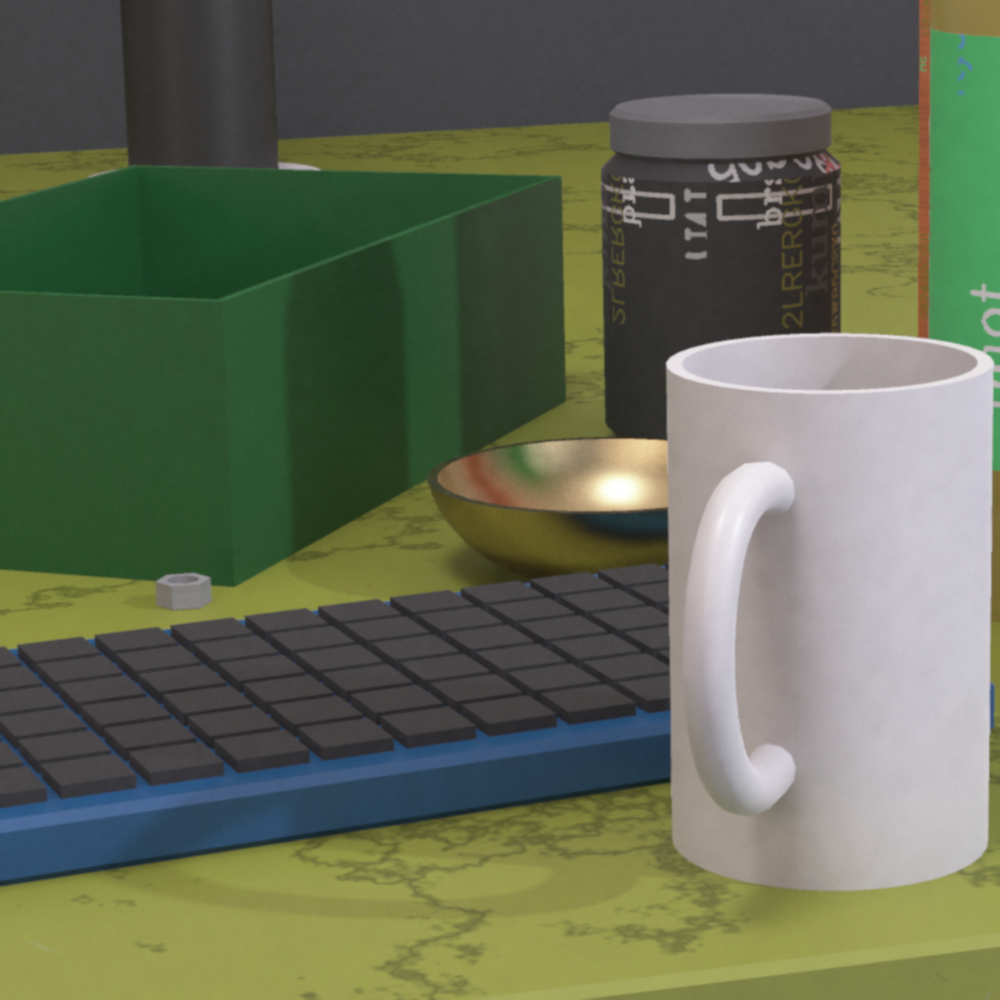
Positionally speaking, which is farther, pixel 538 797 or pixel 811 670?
pixel 538 797

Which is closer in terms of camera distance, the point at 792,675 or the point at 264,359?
the point at 792,675

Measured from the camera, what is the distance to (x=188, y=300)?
2.845 feet

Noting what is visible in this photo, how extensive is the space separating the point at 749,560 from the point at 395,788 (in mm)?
100

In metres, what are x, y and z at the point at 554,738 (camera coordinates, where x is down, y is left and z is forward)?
(0.051, -0.012, 0.691)

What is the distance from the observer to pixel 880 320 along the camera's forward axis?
1.271m

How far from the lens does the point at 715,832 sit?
0.645m

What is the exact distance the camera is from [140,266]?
3.838 feet

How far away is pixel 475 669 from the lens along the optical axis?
73.5 centimetres

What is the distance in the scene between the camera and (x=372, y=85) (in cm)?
194.4

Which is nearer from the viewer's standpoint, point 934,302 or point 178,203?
point 934,302

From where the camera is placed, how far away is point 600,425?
3.556 ft

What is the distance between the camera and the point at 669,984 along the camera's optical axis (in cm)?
59.3

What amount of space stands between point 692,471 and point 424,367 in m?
0.374

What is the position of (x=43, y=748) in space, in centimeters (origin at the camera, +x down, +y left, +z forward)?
(5.3, 9.7, 68.3)

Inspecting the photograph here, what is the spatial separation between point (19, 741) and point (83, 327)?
216 millimetres
